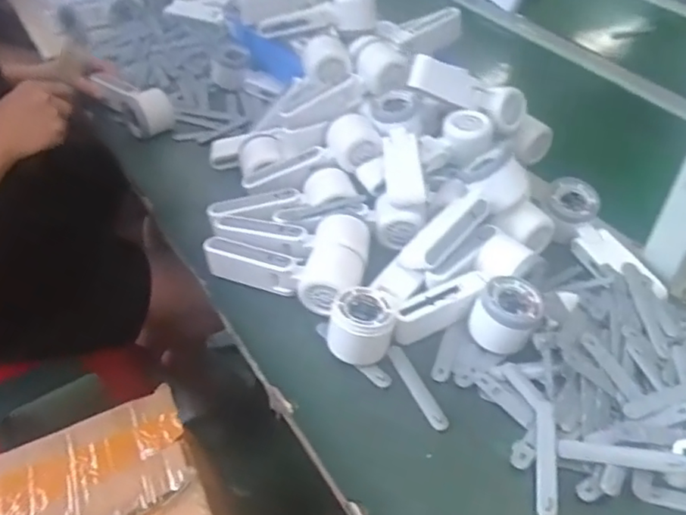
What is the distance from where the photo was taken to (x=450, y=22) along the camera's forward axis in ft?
2.695

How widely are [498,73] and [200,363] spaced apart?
107.0 centimetres

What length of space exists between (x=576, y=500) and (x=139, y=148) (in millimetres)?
725

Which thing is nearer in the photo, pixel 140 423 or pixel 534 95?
pixel 140 423

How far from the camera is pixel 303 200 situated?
676 mm

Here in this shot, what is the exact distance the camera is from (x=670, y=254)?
59.8 centimetres

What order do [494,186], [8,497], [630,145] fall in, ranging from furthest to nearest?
[630,145] → [8,497] → [494,186]

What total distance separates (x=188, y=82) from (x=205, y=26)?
162 mm

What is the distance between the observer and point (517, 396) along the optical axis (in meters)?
0.524

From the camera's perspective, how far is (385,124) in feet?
2.266

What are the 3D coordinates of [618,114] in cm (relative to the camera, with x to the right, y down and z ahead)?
(67.7, -35.0, 147.9)

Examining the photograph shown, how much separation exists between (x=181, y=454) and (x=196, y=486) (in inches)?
1.69

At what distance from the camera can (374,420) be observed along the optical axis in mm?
520

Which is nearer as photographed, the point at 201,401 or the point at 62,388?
the point at 62,388

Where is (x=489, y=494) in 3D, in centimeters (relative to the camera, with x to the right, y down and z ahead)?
(11.5, 18.6, 47.5)

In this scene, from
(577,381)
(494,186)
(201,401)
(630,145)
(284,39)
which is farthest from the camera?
(630,145)

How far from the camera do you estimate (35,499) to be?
0.683 meters

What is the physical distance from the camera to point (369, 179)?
67.5cm

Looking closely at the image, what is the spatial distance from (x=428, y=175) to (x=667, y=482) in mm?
373

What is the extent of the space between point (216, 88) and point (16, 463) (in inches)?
22.39

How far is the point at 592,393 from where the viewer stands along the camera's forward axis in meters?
0.508

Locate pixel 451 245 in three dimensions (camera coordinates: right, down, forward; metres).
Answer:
(0.107, -0.012, 0.593)

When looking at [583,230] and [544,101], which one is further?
[544,101]
